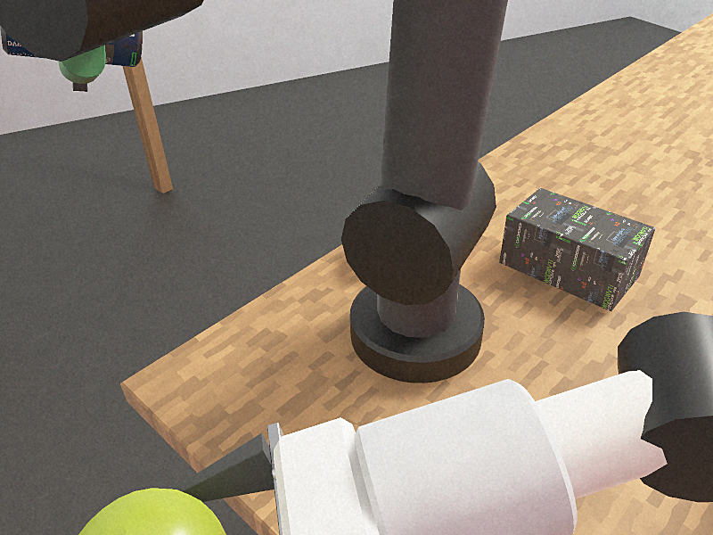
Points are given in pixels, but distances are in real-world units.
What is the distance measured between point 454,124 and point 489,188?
0.367ft

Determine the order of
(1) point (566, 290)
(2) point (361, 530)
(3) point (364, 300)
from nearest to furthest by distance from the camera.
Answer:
(2) point (361, 530)
(3) point (364, 300)
(1) point (566, 290)

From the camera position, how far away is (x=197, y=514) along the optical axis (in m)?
0.25

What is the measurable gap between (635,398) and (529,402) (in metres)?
0.05

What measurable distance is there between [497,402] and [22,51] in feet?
1.81

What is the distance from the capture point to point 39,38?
0.35m

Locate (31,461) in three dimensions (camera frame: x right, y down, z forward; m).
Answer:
(-0.818, 0.488, 1.505)

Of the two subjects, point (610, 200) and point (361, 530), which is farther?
point (610, 200)

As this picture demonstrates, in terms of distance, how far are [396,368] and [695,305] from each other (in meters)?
0.33

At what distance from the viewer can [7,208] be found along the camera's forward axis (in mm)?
2487

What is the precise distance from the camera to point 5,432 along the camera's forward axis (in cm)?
157.7

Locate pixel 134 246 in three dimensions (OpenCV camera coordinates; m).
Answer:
(-0.835, -0.079, 2.246)

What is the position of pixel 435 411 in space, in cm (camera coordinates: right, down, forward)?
(3.4, 6.1, 25.4)

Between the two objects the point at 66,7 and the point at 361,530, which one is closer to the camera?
the point at 361,530

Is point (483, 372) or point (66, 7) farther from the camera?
point (483, 372)

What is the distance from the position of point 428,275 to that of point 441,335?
0.10 m

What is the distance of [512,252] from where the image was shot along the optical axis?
0.67 metres

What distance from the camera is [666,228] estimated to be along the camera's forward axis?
73.7 cm

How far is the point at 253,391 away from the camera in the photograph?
1.784 ft

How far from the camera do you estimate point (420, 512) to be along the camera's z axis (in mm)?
227

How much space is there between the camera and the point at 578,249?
0.61 metres

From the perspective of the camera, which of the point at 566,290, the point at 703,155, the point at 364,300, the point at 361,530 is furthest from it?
the point at 703,155

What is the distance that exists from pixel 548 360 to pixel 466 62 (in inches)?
11.98
